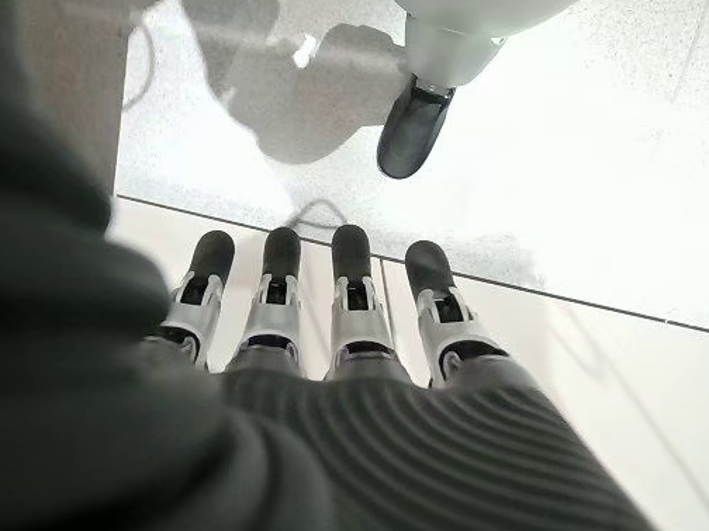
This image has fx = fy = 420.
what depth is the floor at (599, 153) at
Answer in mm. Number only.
542
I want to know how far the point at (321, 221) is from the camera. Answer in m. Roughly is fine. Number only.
0.56
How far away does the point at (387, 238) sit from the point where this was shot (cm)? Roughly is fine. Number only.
57
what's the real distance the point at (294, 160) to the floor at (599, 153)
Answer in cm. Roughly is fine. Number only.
36
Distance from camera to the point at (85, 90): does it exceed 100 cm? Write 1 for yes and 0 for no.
0
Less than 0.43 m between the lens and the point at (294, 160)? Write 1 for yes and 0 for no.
0
